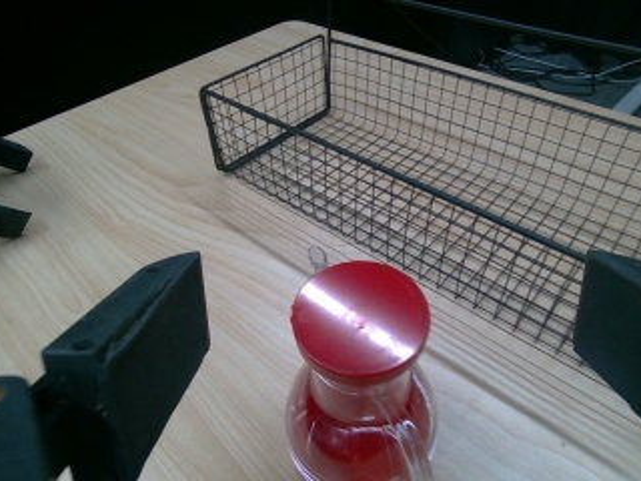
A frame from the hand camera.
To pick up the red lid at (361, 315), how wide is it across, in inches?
I'd estimate 1.6 inches.

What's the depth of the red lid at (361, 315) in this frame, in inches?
Close to 5.2 inches.

